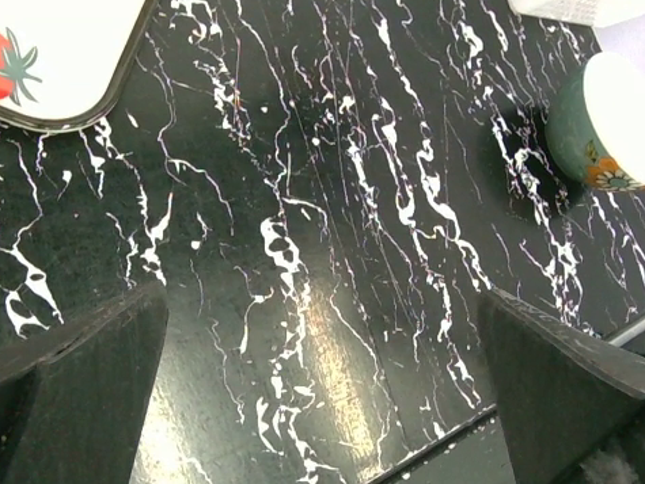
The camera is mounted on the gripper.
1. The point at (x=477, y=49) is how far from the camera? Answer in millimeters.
Close to 568 millimeters.
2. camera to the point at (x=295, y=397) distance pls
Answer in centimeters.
That's 36.8 centimeters.
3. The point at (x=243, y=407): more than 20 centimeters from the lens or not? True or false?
True
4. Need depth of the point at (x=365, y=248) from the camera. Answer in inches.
Approximately 16.9 inches.
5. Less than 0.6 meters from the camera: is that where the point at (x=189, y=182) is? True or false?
True
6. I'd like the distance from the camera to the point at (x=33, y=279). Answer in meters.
I'd estimate 0.308 meters.
